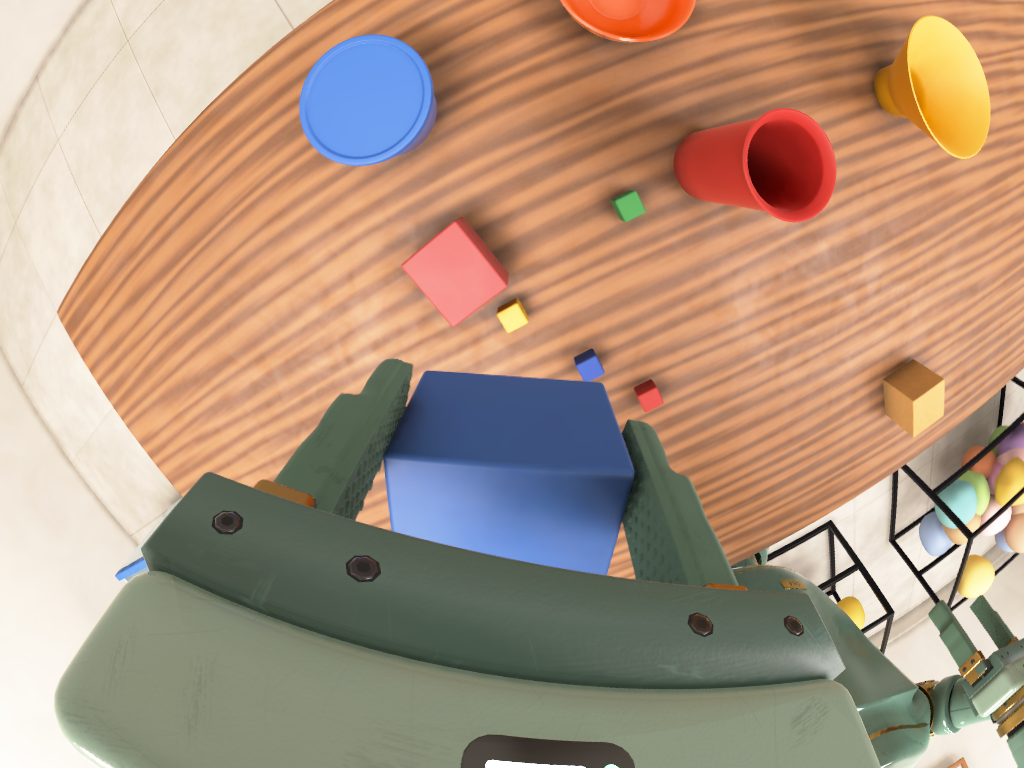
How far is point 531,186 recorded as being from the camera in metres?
0.38

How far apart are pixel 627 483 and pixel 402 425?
0.222ft

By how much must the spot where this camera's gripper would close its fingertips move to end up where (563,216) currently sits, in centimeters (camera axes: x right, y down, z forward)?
(4.5, -16.1, 23.7)

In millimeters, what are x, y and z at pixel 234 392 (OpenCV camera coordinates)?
(-327, 10, 470)

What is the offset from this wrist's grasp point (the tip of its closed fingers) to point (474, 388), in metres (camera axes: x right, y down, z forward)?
(-0.014, -0.009, 0.008)

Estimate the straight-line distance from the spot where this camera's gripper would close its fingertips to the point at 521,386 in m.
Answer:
0.02

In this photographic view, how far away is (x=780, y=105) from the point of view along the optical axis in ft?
1.08

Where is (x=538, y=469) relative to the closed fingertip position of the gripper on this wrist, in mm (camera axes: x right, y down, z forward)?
(6, 12, -32)

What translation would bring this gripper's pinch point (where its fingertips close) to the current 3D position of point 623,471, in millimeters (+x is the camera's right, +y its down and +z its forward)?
(29, 13, -32)

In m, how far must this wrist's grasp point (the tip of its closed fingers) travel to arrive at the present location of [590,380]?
0.29

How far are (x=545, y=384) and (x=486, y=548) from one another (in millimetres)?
64

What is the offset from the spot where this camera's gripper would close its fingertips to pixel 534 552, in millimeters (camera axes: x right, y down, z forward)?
(6, 41, -19)

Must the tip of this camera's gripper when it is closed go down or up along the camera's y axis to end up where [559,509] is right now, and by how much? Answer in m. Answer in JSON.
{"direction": "down", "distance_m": 0.025}

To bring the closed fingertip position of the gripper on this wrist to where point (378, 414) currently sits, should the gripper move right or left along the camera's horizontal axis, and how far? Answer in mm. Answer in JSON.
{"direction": "left", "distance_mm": 35}

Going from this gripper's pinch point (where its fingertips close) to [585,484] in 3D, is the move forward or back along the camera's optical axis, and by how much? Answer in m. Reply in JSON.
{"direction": "back", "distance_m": 0.030}

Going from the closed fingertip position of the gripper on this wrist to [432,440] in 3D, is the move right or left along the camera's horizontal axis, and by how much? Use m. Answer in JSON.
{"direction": "left", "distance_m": 0.024}

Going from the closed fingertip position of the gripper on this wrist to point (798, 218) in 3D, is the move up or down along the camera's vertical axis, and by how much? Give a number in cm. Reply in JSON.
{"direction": "up", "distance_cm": 11.9}

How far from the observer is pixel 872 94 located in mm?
310

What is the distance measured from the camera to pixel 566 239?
1.307 feet

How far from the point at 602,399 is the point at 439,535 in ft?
0.24
